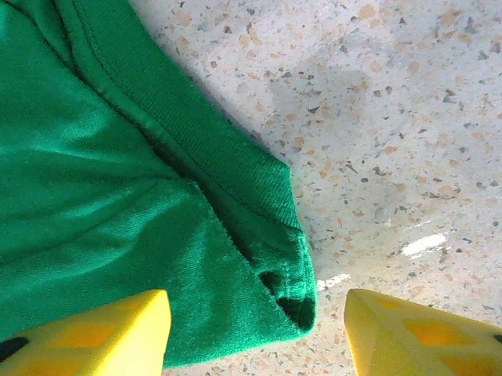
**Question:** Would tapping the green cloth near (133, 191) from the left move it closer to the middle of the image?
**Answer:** yes

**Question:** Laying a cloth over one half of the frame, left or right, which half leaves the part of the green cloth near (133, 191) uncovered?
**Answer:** right

